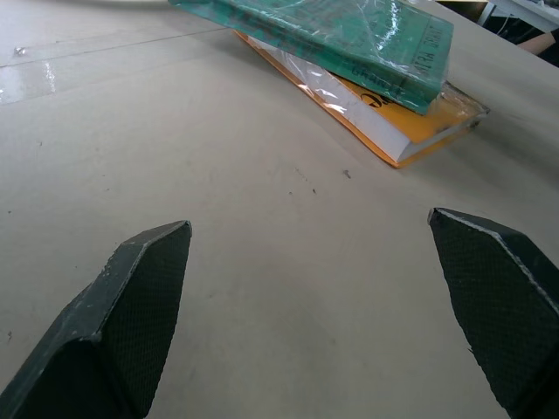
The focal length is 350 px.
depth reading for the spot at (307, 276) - 167 millimeters
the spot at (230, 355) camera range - 131 millimeters
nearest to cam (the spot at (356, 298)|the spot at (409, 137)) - the spot at (356, 298)
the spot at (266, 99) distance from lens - 272 millimeters
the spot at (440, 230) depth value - 95 millimeters
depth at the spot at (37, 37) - 246 millimeters
